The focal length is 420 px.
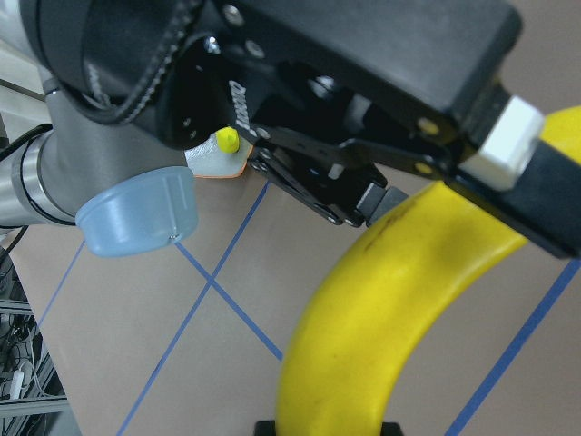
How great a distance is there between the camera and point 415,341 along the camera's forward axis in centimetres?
12.6

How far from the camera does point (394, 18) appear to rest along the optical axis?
0.084 metres

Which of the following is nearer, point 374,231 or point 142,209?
point 374,231

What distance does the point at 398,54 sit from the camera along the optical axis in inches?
3.28

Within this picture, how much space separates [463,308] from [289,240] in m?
0.255

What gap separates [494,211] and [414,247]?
28 millimetres

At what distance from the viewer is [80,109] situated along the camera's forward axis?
0.158 meters

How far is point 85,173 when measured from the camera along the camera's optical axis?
0.280 m

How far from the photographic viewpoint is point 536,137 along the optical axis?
9.6 centimetres

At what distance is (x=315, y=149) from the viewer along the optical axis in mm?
132

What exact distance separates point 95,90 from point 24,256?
1189mm

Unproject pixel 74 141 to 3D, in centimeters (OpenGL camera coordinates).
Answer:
(-13.9, 4.9, -27.0)

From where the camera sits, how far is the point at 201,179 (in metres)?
0.760

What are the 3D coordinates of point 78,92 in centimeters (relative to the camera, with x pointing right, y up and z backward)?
(-7.9, 4.6, -15.5)

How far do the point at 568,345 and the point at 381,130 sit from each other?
1.276ft

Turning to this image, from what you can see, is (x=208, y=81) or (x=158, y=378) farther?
(x=158, y=378)

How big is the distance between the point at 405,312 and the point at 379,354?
0.57 inches

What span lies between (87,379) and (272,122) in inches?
33.88

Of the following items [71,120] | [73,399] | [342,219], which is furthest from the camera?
[73,399]

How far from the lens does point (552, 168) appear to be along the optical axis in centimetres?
10.2

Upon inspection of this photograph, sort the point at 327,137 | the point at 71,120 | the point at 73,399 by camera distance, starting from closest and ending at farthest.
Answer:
the point at 327,137, the point at 71,120, the point at 73,399

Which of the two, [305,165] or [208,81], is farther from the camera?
[305,165]

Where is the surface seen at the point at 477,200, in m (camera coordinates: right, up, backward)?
(0.048, 0.004, -0.107)
